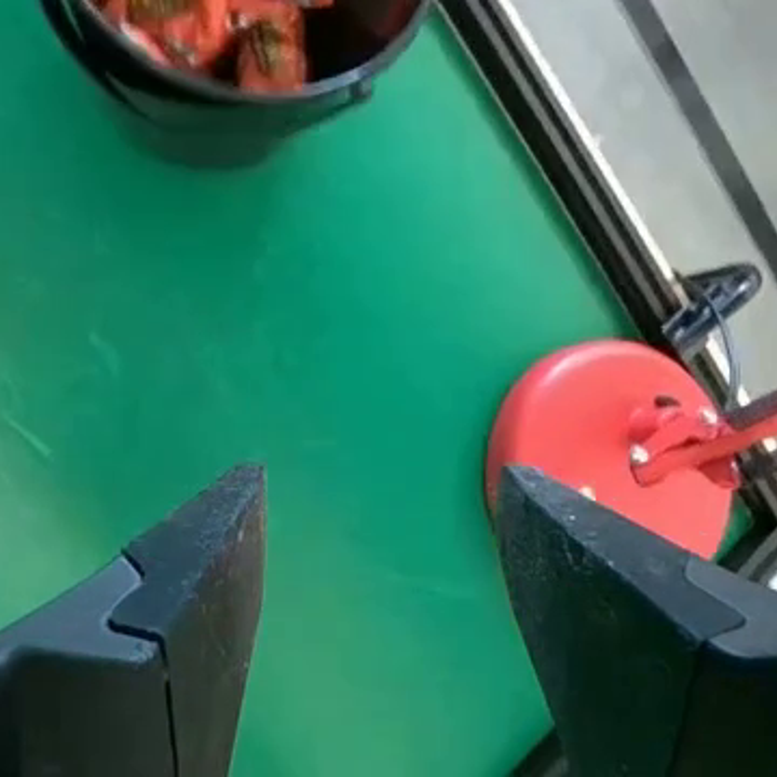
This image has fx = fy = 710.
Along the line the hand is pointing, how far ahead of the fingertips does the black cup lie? 183 mm
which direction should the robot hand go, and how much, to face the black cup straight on Left: 56 mm, then up: 54 mm
